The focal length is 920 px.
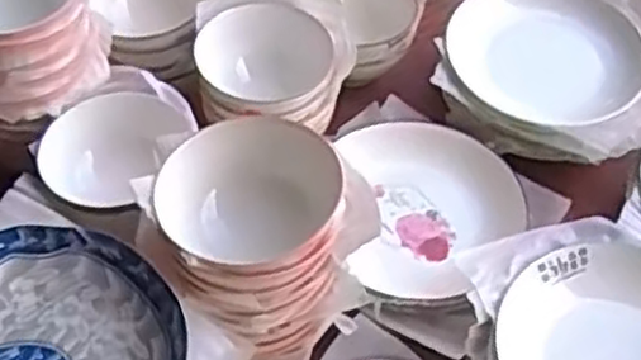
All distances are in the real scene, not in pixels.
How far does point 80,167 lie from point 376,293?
26.8 cm

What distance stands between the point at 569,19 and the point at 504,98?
0.11 metres

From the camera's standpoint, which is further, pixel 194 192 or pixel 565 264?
pixel 565 264

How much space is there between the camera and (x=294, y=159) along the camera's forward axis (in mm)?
680

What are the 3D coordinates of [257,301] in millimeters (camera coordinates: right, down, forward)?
(-44, 84, 646)

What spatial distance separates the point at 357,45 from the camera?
90.6 centimetres

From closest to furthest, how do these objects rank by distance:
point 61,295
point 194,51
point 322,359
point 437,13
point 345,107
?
point 61,295
point 322,359
point 194,51
point 345,107
point 437,13

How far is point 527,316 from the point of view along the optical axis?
0.76 meters

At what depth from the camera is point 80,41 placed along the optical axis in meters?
0.77

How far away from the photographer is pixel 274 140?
0.68m

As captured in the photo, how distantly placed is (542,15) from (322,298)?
431 millimetres

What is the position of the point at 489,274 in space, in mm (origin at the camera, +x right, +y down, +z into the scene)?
(138, 77, 757)

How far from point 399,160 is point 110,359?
14.39 inches

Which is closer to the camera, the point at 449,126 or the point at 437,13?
the point at 449,126

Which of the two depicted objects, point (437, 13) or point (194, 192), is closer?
point (194, 192)

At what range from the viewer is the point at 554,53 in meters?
0.93

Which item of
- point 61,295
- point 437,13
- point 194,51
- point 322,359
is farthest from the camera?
point 437,13

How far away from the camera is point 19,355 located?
60.7cm

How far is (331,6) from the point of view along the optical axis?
2.800 feet

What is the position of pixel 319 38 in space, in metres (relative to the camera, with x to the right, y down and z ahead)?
(-0.001, -0.138, 0.902)

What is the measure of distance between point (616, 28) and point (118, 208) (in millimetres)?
522

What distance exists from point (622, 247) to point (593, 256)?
0.088ft

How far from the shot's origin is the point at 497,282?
75.4cm
